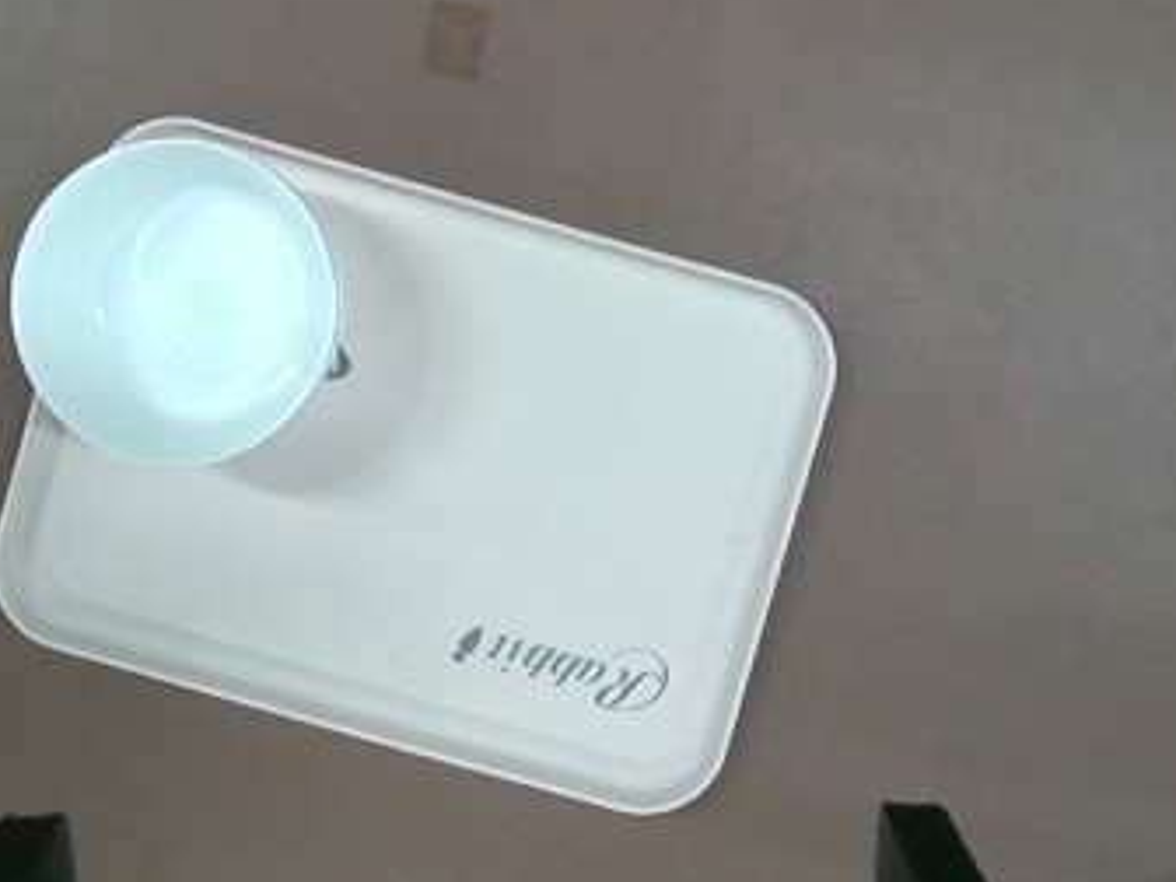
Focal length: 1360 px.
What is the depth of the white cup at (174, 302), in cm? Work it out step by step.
True size ≈ 11.9 cm
Edges: (101, 156), (247, 447)
Size in pixels = √((247 − 101)² + (447 − 156)²) = 326 px
Depth = focal length × true size / size in pixels = 1360 × 11.9 / 326 = 49.6 cm
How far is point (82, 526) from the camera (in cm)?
55.0
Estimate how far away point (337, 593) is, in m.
0.55
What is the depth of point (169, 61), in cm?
54.8
